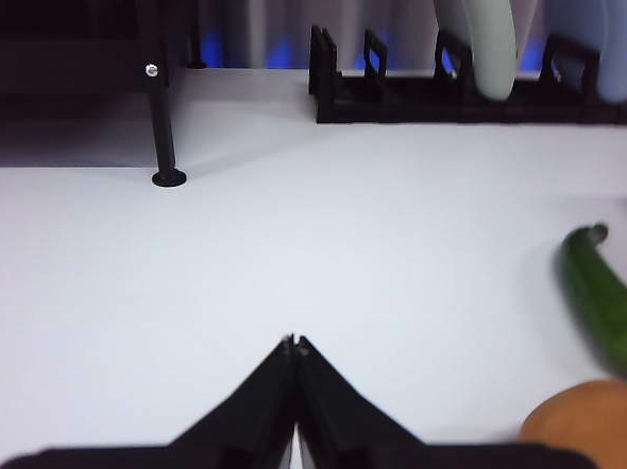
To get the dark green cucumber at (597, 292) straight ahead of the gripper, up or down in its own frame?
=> down
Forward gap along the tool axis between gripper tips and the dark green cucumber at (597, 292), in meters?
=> 0.135
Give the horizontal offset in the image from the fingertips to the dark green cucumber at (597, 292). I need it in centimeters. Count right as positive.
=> +17.1
